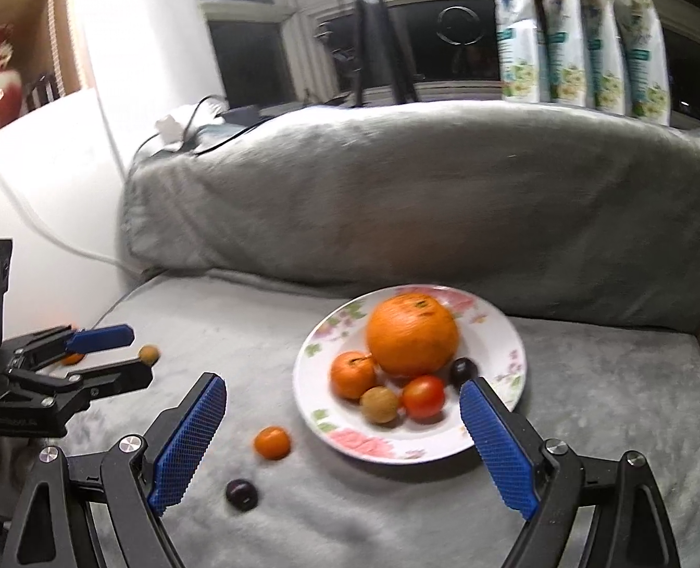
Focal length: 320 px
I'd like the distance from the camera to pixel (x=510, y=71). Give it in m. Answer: About 0.307 meters
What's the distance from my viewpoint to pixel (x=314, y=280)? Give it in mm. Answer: About 378 millimeters
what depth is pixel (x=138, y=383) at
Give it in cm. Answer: About 15.1 centimeters
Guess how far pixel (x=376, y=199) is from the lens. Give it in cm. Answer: About 27.3 centimeters
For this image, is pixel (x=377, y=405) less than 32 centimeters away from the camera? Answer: Yes
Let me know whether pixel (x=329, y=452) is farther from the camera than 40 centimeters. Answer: No
